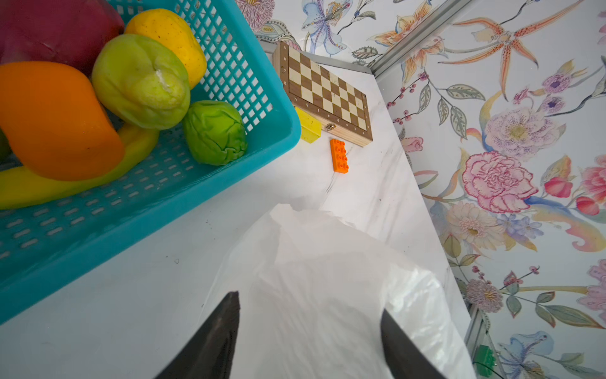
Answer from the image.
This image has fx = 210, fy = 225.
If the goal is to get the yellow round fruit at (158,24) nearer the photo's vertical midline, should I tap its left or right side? Left
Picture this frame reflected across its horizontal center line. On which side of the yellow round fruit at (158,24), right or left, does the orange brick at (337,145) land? Right
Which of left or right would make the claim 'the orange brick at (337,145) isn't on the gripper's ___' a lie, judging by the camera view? Right
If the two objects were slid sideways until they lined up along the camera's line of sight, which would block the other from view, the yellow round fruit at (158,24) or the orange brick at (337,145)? The yellow round fruit
